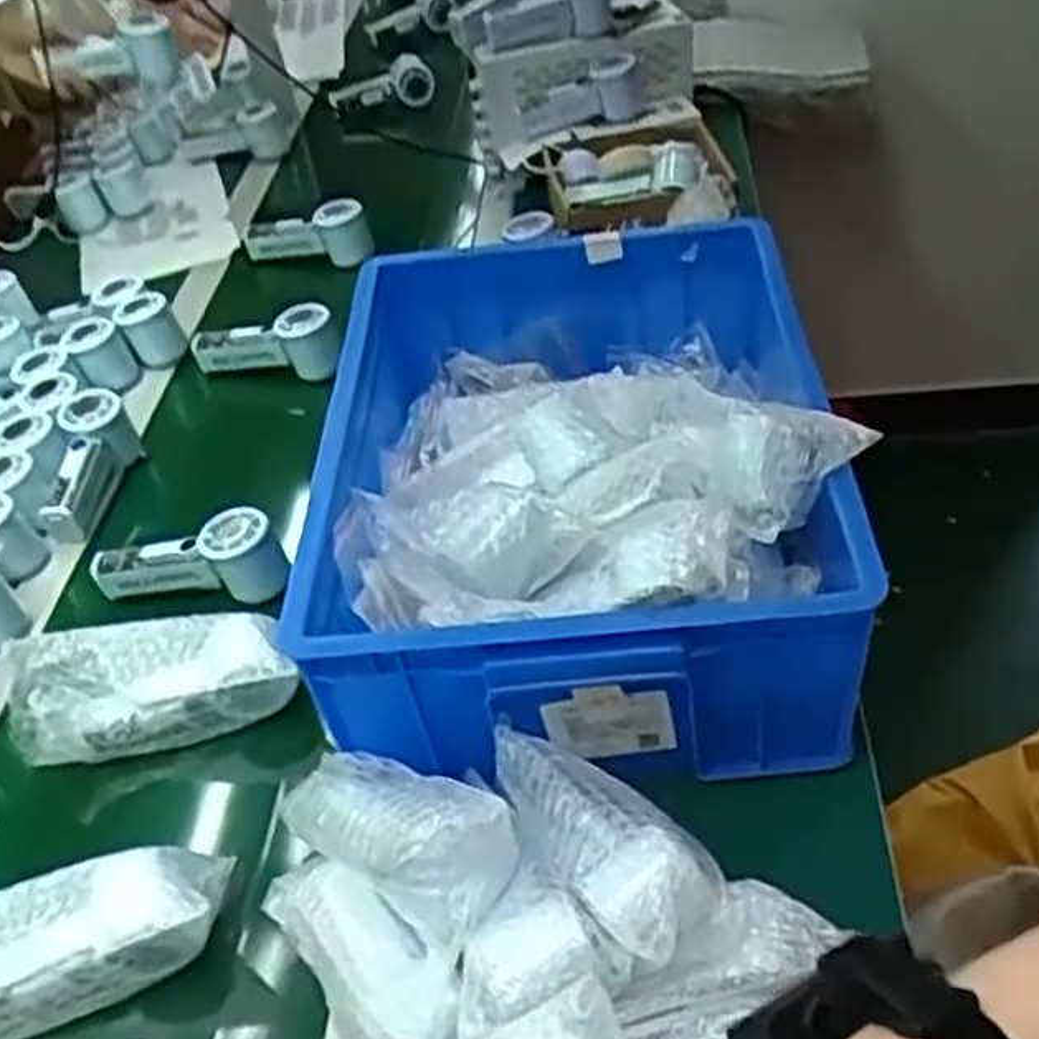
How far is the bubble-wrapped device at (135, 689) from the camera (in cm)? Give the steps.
Endpoints: (7, 706), (298, 669)
Physical size ≈ 21.3 cm
Apparent size = sqrt((298 - 7)^2 + (706 - 669)^2) = 293 px
Focal length ≈ 1060 px
Distance = focal length * physical size / apparent size = 1060 * 21.3 / 293 = 77.1 cm
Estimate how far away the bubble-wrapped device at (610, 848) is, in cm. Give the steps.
Endpoints: (495, 733), (702, 924)
Physical size ≈ 15.5 cm
Apparent size = sqrt((702 - 495)^2 + (924 - 733)^2) = 282 px
Distance = focal length * physical size / apparent size = 1060 * 15.5 / 282 = 58.3 cm
